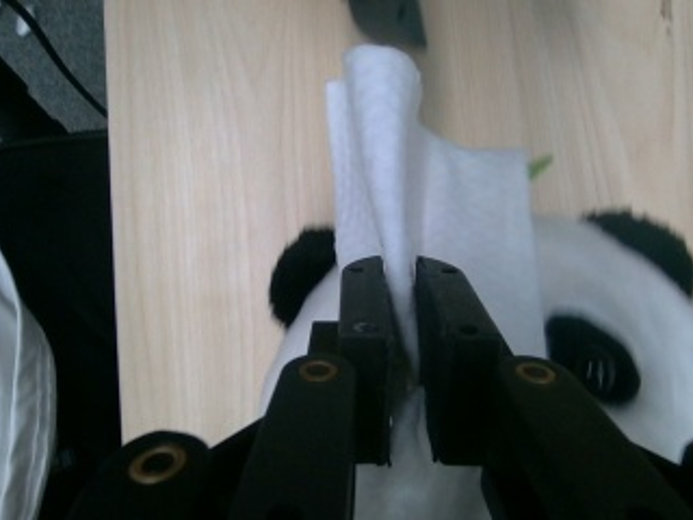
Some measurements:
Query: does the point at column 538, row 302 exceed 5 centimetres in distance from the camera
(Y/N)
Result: Y
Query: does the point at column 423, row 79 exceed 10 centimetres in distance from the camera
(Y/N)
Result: Y
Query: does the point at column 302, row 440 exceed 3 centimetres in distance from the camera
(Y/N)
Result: Y
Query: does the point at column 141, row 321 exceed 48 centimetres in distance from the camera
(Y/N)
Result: N
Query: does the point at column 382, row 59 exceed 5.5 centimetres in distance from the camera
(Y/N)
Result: Y
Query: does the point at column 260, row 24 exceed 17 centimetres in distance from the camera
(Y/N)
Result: Y
